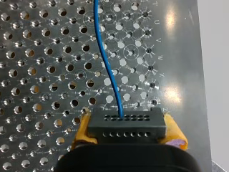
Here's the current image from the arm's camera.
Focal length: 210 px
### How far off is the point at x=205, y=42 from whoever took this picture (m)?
Roughly 0.250 m.

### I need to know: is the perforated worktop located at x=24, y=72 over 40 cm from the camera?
Nope.

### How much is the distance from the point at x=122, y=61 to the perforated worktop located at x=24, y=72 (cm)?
Roughly 10.7 cm.

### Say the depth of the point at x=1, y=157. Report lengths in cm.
Roughly 24.0 cm.

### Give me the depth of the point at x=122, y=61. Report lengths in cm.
Roughly 24.3 cm.

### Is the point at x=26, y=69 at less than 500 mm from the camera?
Yep.

